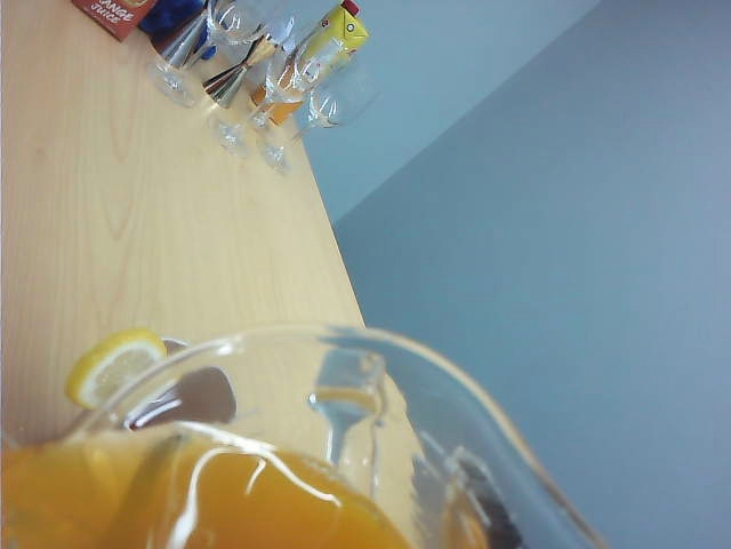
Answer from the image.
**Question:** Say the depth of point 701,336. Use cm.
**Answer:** It's about 133.6 centimeters away.

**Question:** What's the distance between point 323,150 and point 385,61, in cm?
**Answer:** approx 43.6 centimeters

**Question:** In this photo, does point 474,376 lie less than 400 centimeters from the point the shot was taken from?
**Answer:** yes

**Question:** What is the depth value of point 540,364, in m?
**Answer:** Around 1.583 meters.

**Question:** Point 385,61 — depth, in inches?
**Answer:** Estimated at 72.3 inches.

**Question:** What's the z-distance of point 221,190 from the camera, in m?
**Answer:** Close to 0.653 meters.

